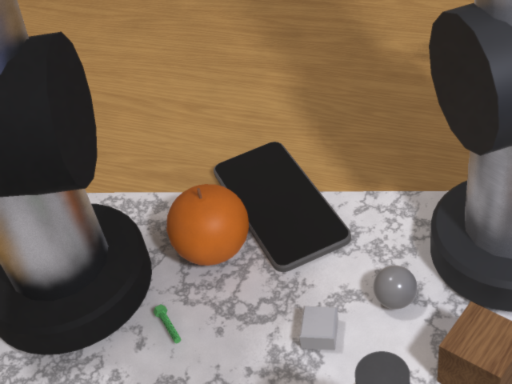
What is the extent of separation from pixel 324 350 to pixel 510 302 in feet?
0.472

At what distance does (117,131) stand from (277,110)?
0.565 ft

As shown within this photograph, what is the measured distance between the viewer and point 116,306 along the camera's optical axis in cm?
60.8

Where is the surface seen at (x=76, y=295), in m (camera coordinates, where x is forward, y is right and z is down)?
(0.613, -0.143, 0.083)

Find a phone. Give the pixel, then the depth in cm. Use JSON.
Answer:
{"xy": [282, 206], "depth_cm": 69.0}

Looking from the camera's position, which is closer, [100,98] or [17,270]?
[17,270]

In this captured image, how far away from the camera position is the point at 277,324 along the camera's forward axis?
60.9cm

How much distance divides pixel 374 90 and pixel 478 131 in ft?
1.077

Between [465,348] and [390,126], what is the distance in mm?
299

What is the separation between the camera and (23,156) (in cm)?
49.3

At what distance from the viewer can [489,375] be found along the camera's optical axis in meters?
0.506

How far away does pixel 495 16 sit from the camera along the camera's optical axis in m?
0.457

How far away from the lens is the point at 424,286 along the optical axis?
616 mm

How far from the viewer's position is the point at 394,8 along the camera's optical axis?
915 millimetres

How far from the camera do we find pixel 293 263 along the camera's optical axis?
25.26 inches

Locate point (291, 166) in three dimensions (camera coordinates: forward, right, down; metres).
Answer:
(0.726, 0.034, -0.025)

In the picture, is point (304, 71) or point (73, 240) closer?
point (73, 240)

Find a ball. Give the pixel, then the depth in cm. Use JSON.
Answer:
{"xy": [395, 287], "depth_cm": 58.1}

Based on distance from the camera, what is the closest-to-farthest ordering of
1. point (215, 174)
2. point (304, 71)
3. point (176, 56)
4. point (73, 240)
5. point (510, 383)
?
point (510, 383)
point (73, 240)
point (215, 174)
point (304, 71)
point (176, 56)
